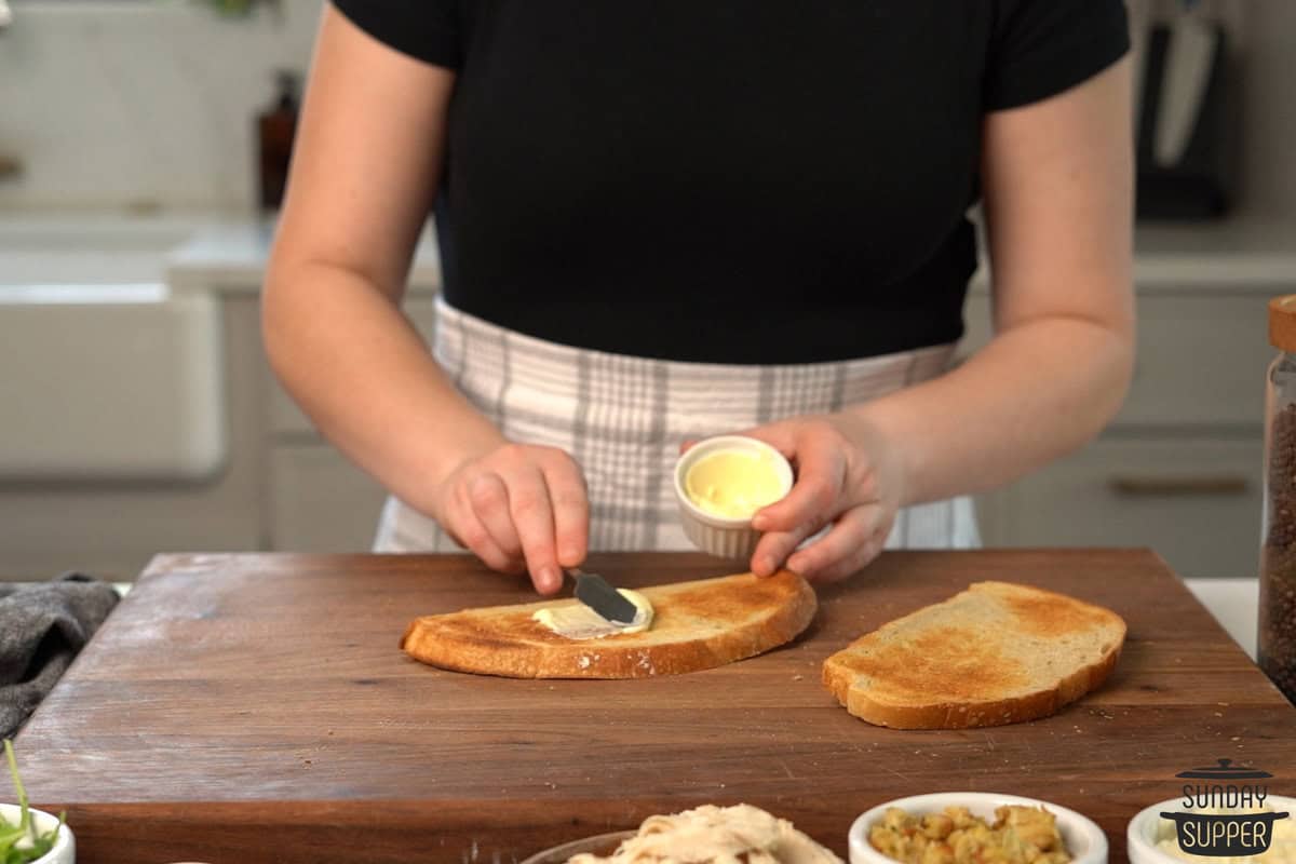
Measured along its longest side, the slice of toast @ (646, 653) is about nineteen centimetres.
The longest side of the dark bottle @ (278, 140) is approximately fourteen centimetres.
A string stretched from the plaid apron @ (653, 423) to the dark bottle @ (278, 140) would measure one hundred twenty centimetres.
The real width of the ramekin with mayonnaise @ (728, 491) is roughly six centimetres.
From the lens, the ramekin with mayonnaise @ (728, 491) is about one hundred twenty-eight centimetres away.
